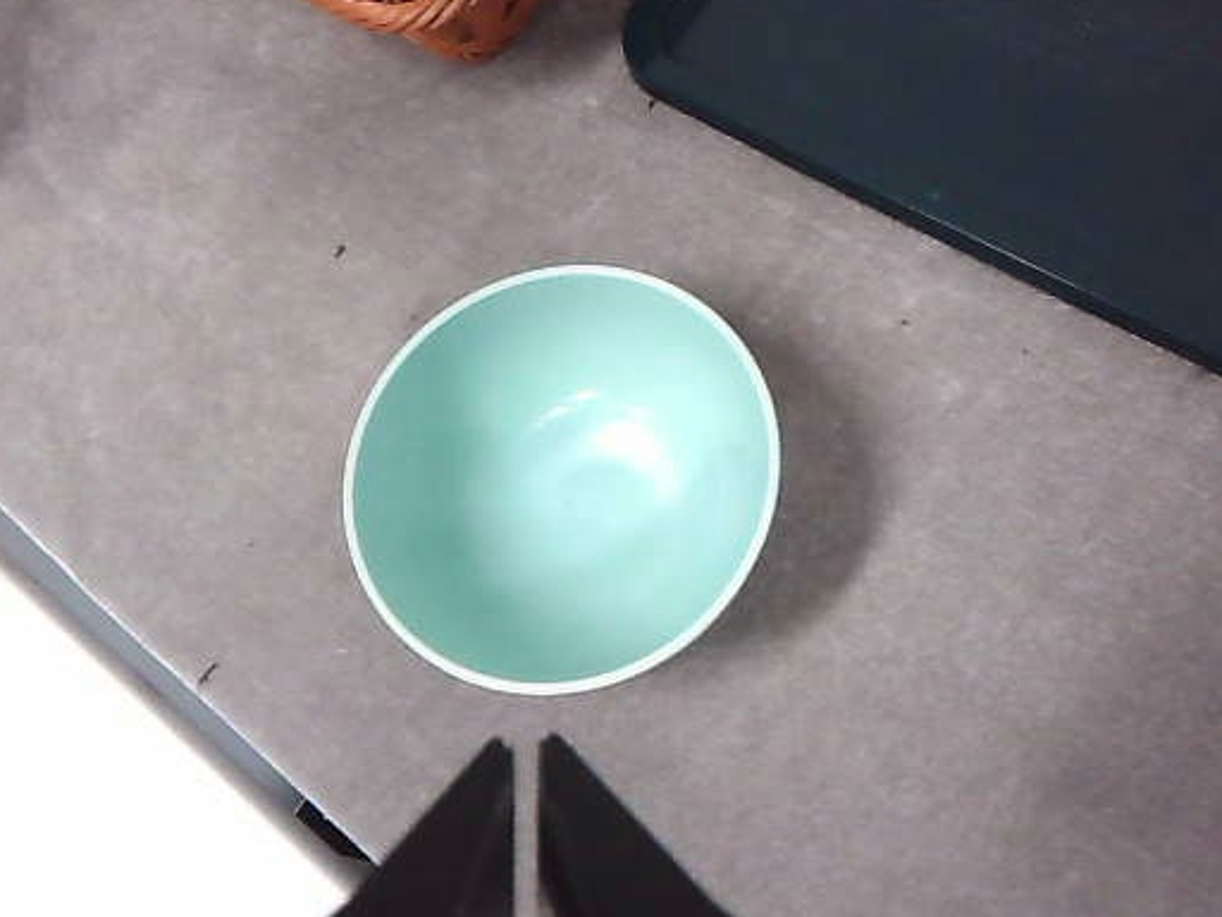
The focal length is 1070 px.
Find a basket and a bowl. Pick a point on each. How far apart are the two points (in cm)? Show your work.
Basket: pixel (461, 5), depth ≈ 33.5 cm
Bowl: pixel (562, 476), depth ≈ 34.5 cm
Difference across the image ≈ 14.9 cm
Depth difference = 34.5 - 33.5 = 1.0 cm
Total distance = √(difference across the image² + depth difference²) = √(14.9² + 1.0²) = 14.9 cm
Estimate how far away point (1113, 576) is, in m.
0.29
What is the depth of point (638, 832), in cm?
9.8
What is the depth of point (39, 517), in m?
0.40
